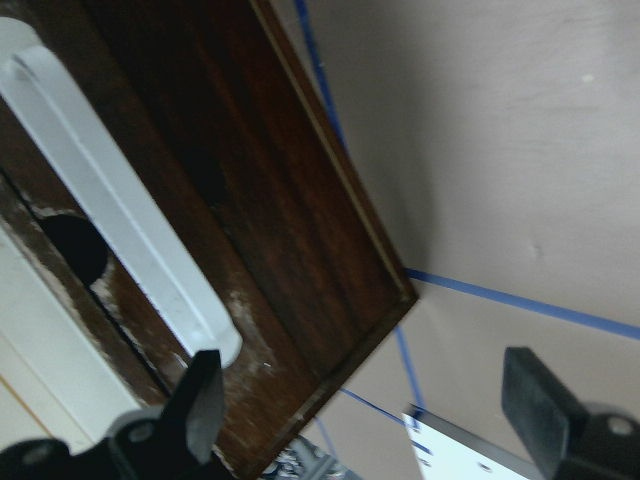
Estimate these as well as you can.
Question: Check whether the distance from the camera to the spot at (386, 332) is below 20cm.
Answer: nope

Question: Please determine how far apart the spot at (51, 312) and the spot at (511, 148) are. In cm, please.
Answer: 24.9cm

Question: I need to know which of the spot at (429, 62) and the spot at (325, 396) is farther from the camera.
Answer: the spot at (325, 396)

Question: dist the spot at (143, 30) to the spot at (325, 396)? In cm, please.
Answer: 24.7cm

